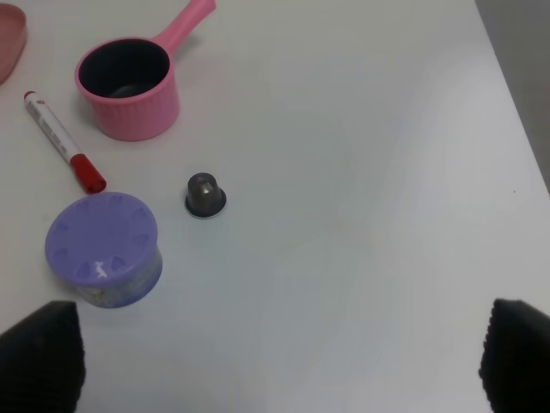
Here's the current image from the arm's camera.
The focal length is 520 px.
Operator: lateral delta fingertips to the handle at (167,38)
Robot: 93 mm to the left
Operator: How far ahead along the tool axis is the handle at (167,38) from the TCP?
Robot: 424 mm
